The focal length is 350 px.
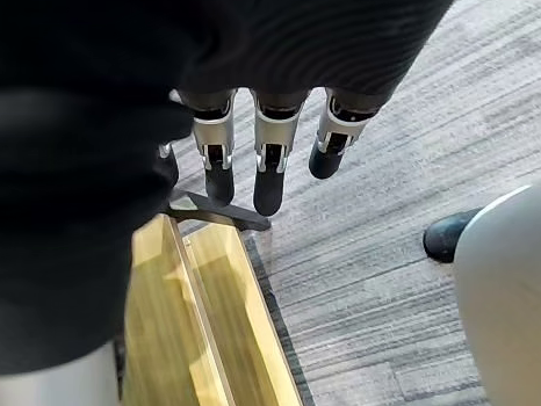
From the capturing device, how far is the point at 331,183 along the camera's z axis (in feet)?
1.88

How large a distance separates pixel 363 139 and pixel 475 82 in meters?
0.16

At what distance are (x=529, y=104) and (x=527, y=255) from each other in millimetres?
438

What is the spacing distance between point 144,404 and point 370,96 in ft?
1.23

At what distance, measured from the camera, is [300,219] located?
58.6 centimetres

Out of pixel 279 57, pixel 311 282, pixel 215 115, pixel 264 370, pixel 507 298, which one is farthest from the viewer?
pixel 311 282

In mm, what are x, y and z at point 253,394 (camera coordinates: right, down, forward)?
(-24, 272, 481)

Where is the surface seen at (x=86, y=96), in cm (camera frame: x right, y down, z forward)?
(-2.2, -1.2, 4.0)

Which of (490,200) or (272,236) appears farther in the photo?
(272,236)

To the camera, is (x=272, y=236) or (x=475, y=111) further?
(x=272, y=236)

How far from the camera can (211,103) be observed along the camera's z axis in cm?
10.4

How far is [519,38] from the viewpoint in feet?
1.65

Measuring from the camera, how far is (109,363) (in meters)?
0.06

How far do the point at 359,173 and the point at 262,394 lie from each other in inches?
14.10

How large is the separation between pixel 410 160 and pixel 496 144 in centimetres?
10.6

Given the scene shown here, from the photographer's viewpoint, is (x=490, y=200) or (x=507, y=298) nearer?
(x=507, y=298)

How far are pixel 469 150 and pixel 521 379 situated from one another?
41.4 centimetres

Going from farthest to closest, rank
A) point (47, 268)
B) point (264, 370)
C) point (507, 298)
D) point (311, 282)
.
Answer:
point (311, 282), point (264, 370), point (507, 298), point (47, 268)

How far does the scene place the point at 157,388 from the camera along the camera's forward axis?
1.119ft

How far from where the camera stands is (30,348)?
0.05 m

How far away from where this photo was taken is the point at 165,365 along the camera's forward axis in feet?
1.12

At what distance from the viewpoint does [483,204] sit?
500 mm

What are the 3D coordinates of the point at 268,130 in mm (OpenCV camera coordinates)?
(-1, -26, 129)
